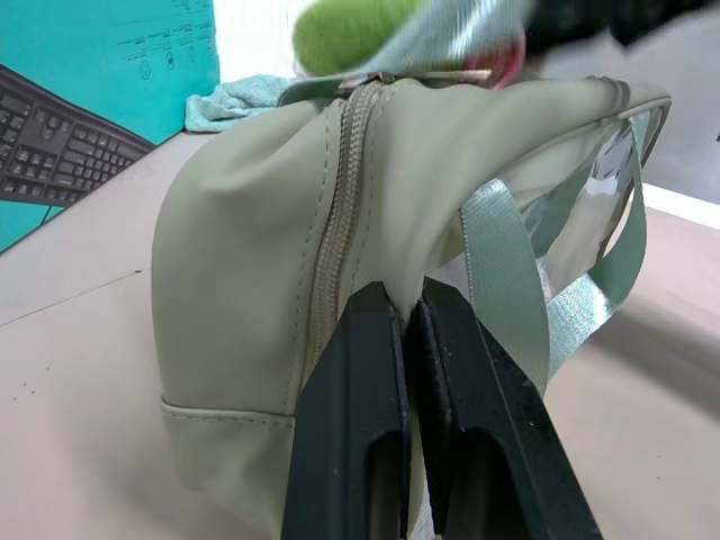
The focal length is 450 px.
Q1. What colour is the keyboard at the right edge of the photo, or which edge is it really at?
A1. Left

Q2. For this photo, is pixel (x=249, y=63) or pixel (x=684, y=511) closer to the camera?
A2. Looking at pixel (x=249, y=63) and pixel (x=684, y=511), what sits nearer the lens is pixel (x=684, y=511).

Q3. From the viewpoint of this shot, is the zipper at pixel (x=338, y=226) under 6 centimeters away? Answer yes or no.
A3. No.

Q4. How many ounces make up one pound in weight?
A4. There are 16 ounces in one pound.

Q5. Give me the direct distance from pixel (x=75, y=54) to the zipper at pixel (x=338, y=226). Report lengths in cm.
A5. The vector from pixel (x=75, y=54) to the zipper at pixel (x=338, y=226) has a length of 36.3 centimeters.

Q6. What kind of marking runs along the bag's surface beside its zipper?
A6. A line of small stitches runs alongside the zipper.

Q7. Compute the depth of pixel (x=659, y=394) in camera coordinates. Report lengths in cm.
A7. Looking through the camera, pixel (x=659, y=394) is about 25.7 centimeters away.

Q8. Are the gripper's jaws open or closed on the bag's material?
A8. Closed

